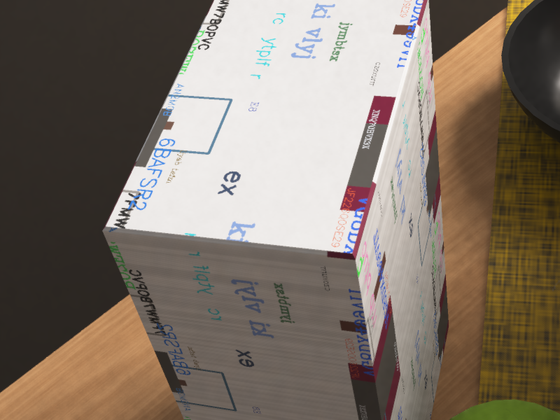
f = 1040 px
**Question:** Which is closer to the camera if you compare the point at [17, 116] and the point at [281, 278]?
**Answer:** the point at [281, 278]

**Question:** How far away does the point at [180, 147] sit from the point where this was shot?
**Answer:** 26.4 centimetres

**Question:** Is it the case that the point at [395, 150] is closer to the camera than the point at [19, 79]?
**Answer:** yep

